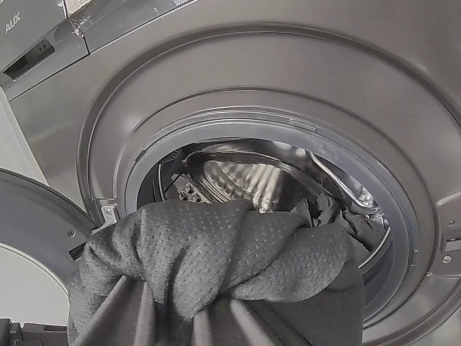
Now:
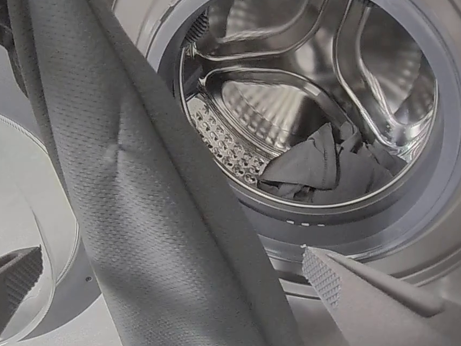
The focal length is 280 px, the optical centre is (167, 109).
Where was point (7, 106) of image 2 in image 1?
[6, 236]
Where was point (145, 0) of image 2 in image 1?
[118, 141]
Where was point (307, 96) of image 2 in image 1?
[283, 171]
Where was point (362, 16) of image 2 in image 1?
hidden
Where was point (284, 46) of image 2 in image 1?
hidden
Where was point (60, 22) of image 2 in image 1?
moved
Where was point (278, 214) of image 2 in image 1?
hidden
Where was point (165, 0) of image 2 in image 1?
[137, 141]
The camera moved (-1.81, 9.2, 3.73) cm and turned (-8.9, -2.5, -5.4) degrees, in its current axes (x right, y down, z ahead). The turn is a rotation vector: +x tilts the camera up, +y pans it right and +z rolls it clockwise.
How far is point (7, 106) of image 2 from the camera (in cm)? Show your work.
Match in image 1: (6, 236)
Lens distortion: too large to triangulate
Estimated depth ≈ 28.6 cm
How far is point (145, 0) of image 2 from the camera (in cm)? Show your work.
Match in image 1: (118, 141)
Lens distortion: small
Corrected for the turn = (118, 141) rotated by (8.9, 2.5, 5.4) degrees = (130, 93)
Parallax in y = 93 - 0 = 93 px
Pixels from centre = 93 - 109 = -16 px
Depth = (focal length × move down - pixels from centre × move ahead) / parallax = (280 × 9.2 - (-16) × 3.73) / 93 = (2576 - (-59.68)) / 93 = 2635.68 / 93 = 28.3 cm
